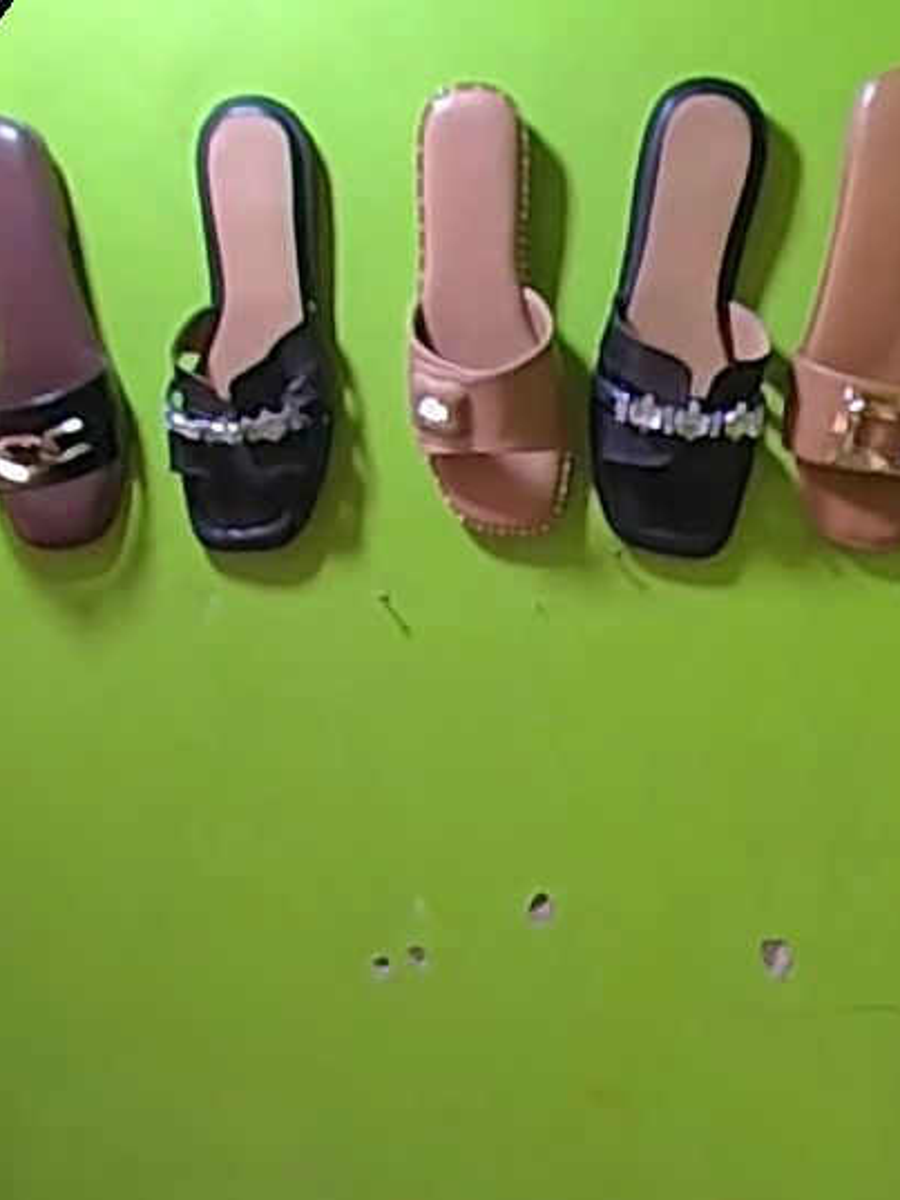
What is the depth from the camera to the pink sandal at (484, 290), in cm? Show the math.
Opposite edges: (447, 88), (504, 537)
True span parallel to the image plane ~ 25.2 cm
Apparent span = sqrt((504 - 447)**2 + (537 - 88)**2) = 453 px
Focal length ~ 1380 px
Distance = focal length * true span / apparent span = 1380 * 25.2 / 453 = 76.8 cm
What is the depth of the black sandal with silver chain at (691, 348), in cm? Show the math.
Opposite edges: (706, 78), (664, 555)
True span parallel to the image plane ~ 26.3 cm
Apparent span = sqrt((706 - 664)**2 + (555 - 78)**2) = 479 px
Distance = focal length * true span / apparent span = 1380 * 26.3 / 479 = 75.8 cm
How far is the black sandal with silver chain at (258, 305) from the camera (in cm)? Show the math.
Opposite edges: (252, 98), (249, 551)
True span parallel to the image plane ~ 26.2 cm
Apparent span = sqrt((252 - 249)**2 + (551 - 98)**2) = 453 px
Distance = focal length * true span / apparent span = 1380 * 26.2 / 453 = 79.8 cm
